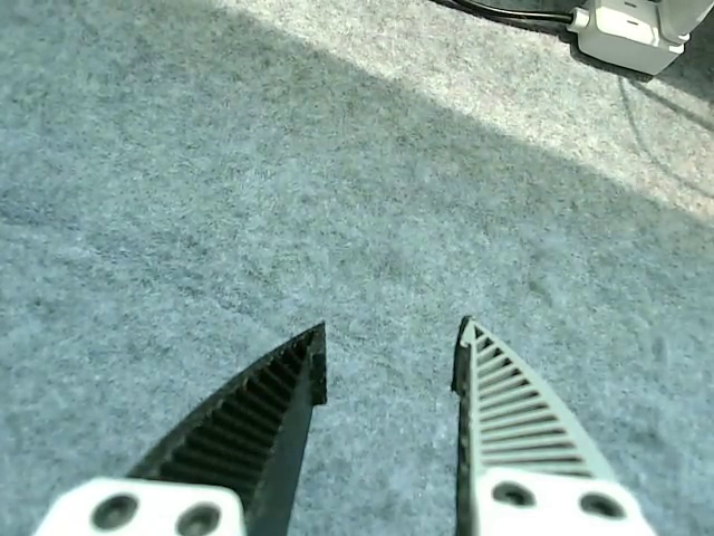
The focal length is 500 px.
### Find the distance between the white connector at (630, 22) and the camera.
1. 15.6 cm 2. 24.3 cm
2.

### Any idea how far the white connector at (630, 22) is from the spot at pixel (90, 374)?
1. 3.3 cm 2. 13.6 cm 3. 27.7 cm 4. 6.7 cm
3.

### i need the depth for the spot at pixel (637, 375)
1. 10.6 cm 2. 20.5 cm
2.

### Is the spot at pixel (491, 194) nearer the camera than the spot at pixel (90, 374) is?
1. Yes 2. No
2.

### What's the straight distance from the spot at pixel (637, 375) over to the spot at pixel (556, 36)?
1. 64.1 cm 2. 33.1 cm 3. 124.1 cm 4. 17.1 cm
4.

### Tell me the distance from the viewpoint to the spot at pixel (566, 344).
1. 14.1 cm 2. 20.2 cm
2.

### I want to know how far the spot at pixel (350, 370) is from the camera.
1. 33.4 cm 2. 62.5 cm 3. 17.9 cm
3.

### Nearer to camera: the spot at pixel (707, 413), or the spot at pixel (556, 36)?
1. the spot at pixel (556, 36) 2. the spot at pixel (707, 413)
2.

